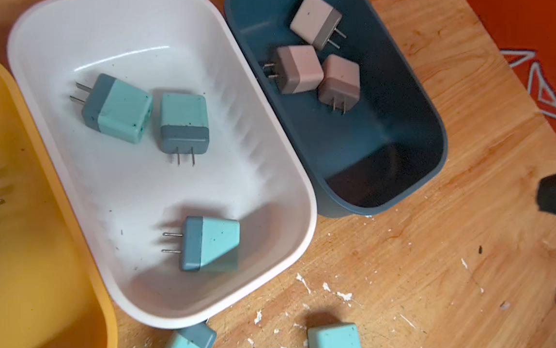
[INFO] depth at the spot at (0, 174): 24.2 cm
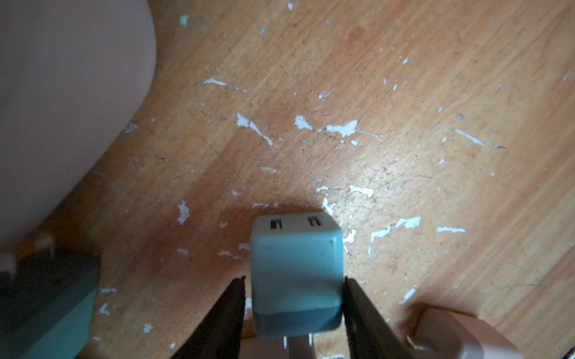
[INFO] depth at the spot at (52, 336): 7.9 cm
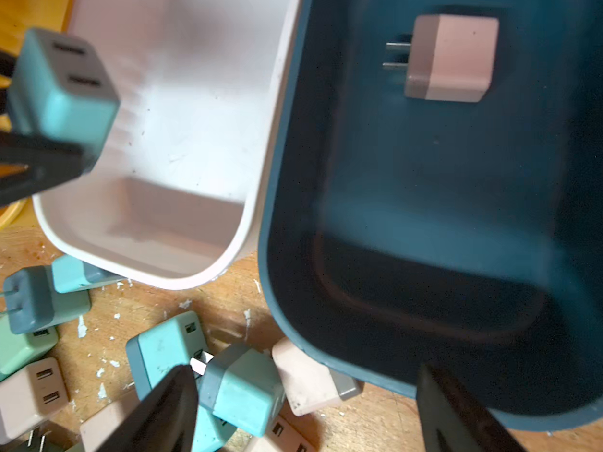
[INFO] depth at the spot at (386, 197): 21.0 cm
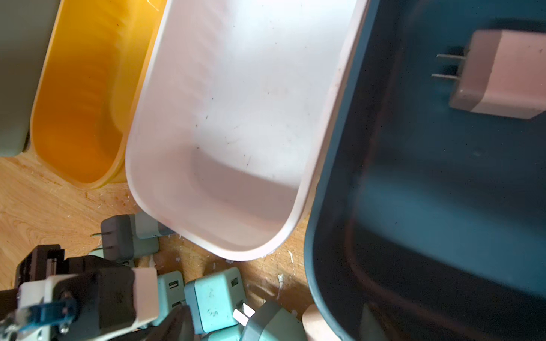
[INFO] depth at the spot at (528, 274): 15.1 cm
